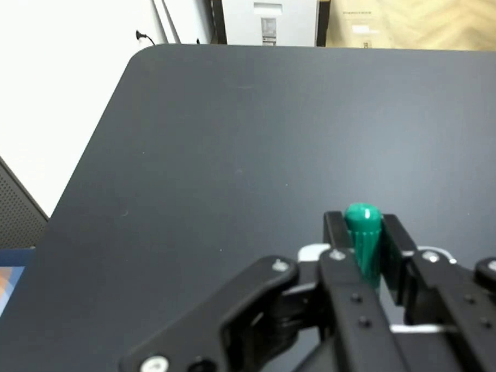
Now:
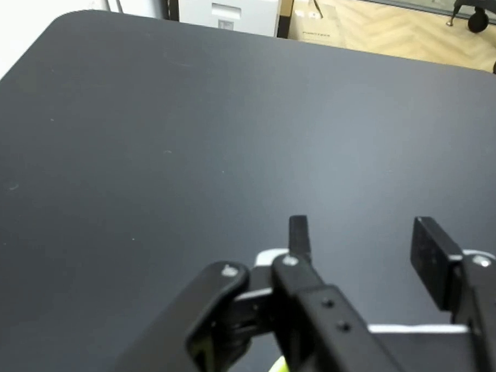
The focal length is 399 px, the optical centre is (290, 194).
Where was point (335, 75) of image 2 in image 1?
[379, 79]
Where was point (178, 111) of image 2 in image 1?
[242, 133]
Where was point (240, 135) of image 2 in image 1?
[297, 149]
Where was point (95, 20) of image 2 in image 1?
[161, 55]
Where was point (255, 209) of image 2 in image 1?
[316, 217]
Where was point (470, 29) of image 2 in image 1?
out of view
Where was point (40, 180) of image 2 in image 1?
[142, 206]
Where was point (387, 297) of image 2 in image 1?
hidden
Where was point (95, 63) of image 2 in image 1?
[167, 96]
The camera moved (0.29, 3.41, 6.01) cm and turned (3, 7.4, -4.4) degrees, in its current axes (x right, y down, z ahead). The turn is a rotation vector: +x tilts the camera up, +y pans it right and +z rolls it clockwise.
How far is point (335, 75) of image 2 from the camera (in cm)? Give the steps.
In image 1: (379, 79)
Lens distortion: small
With the camera's turn undone = (379, 79) rotated by (-3, -7.4, 4.4) degrees = (333, 108)
Parallax in y = 108 − 75 = 33 px
Pixels from centre = 108 − 194 = -86 px
Depth = (focal length × move down − pixels from centre × move ahead) ÷ parallax = (399 × 3.41 − (-86) × 6.01) ÷ 33 = (1360.59 − (-516.86)) ÷ 33 = 1877.45 ÷ 33 = 56.9 cm
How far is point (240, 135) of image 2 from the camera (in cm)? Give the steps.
In image 1: (297, 149)
Lens distortion: small
With the camera's turn undone = (297, 149) rotated by (-3, -7.4, 4.4) degrees = (248, 169)
Parallax in y = 169 − 135 = 34 px
Pixels from centre = 169 − 194 = -25 px
Depth = (focal length × move down − pixels from centre × move ahead) ÷ parallax = (399 × 3.41 − (-25) × 6.01) ÷ 34 = (1360.59 − (-150.25)) ÷ 34 = 1510.84 ÷ 34 = 44.4 cm
